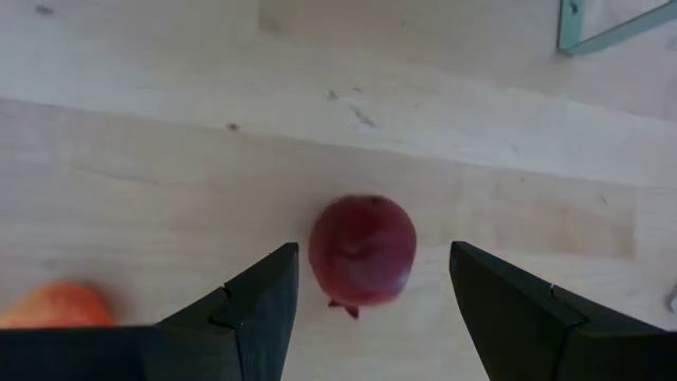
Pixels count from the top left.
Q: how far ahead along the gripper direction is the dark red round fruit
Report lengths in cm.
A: 2.1 centimetres
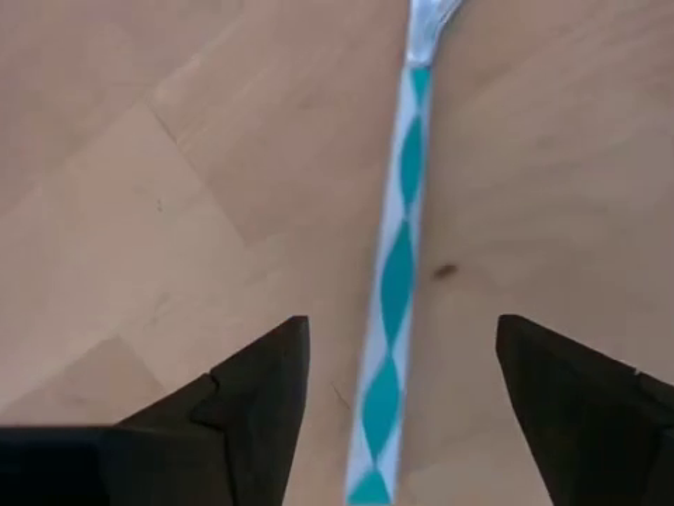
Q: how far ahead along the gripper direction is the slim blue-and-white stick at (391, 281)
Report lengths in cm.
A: 2.7 centimetres
